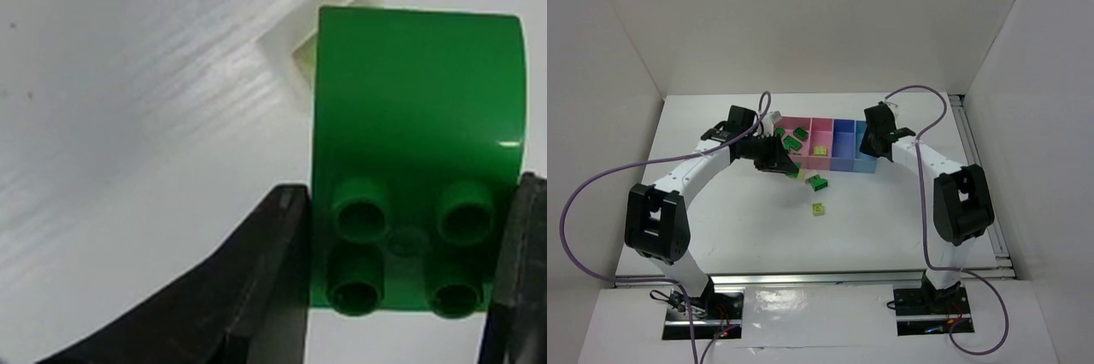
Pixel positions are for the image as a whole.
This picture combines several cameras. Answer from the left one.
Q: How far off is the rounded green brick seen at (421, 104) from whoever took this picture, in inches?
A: Around 5.2 in.
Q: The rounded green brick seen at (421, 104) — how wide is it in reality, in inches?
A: 1.2 in
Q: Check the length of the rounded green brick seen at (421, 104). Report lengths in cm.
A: Probably 4.8 cm.
